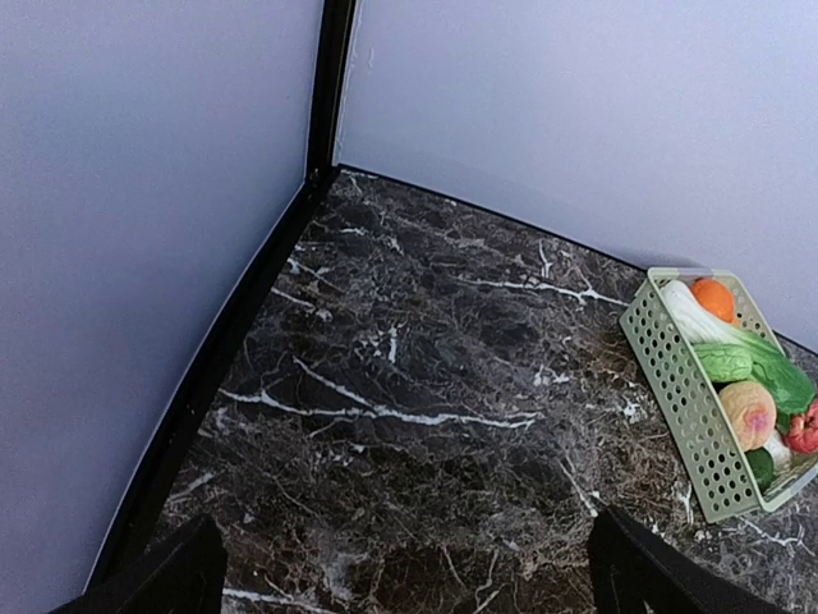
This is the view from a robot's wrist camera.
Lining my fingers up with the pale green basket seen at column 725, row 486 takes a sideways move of 319 millimeters right.
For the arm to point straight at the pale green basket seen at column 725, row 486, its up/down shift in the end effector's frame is 204 millimeters down.
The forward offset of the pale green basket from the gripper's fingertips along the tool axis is 164 millimeters.
